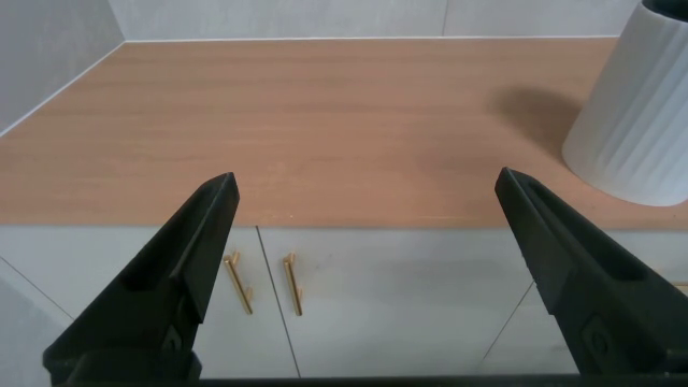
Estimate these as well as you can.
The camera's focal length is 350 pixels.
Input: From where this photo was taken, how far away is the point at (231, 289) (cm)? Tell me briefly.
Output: 56.3 centimeters from the camera.
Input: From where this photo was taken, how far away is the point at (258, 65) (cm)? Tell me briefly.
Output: 74.5 centimeters from the camera.
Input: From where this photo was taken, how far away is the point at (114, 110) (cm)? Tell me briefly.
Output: 61.8 centimeters from the camera.
